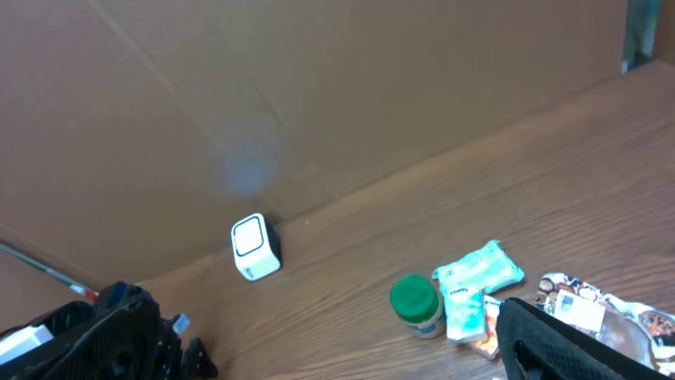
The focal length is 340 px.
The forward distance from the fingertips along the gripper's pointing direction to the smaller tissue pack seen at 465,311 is 0.286 m.
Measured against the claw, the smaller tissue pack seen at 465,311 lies right.
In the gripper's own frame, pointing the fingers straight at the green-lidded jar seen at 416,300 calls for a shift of 0.113 m right and 0.271 m down.
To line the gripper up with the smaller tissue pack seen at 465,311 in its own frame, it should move 0.179 m right and 0.278 m down.
